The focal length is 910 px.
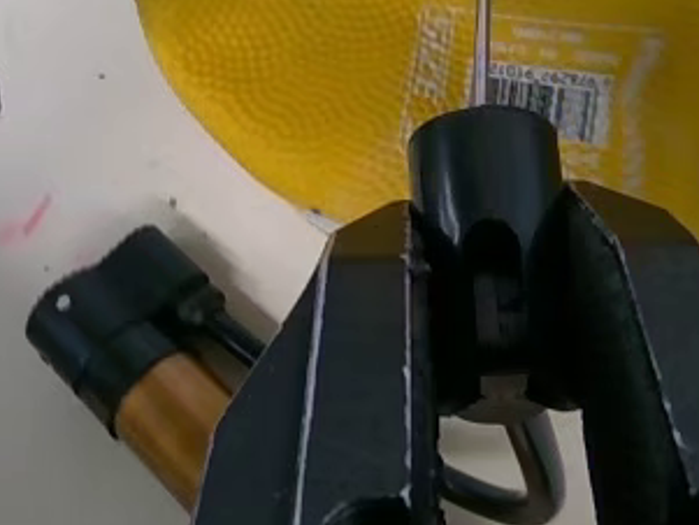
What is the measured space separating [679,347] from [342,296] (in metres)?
0.03

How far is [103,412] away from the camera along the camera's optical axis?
252 mm

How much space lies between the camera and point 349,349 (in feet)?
0.24

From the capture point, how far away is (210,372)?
25.3 centimetres

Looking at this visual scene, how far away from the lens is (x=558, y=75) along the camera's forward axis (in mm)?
166

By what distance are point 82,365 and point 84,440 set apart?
3.6cm

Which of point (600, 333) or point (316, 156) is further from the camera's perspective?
point (316, 156)

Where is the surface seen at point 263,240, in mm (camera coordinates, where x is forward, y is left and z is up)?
(270, 25, 7)

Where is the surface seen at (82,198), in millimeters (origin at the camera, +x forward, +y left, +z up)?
(291, 84, 21)

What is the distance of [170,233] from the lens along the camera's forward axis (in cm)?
28.0

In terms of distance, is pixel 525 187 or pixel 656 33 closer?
pixel 525 187

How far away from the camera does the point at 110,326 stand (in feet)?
0.83

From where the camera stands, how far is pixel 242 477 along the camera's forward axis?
0.214 ft

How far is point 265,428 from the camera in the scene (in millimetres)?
68

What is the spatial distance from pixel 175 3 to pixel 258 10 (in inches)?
0.62

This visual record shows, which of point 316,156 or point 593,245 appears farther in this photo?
point 316,156

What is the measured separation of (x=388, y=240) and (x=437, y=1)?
9.5cm
